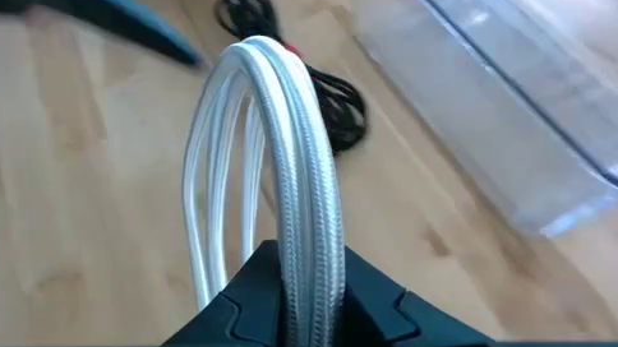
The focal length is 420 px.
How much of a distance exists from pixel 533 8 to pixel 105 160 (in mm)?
353

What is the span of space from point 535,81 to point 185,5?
290 millimetres

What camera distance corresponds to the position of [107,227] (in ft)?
0.905

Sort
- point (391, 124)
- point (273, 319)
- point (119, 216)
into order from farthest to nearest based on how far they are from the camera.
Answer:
1. point (391, 124)
2. point (119, 216)
3. point (273, 319)

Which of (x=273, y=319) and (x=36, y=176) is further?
(x=36, y=176)

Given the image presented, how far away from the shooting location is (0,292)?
0.257 meters

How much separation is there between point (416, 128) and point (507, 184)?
6.9 cm

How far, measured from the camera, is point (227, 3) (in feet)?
1.144

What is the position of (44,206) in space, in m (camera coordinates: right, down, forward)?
(-0.193, 0.023, 0.285)

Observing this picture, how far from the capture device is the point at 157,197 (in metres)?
0.286

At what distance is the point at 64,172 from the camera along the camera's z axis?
0.974ft

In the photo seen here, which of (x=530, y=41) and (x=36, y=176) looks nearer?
(x=36, y=176)

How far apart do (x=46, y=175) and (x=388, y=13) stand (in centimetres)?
29.9

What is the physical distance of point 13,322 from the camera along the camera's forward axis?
248mm

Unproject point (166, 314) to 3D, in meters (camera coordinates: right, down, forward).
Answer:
(-0.089, 0.088, 0.249)

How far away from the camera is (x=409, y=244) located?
10.44 inches

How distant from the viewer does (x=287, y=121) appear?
90 millimetres
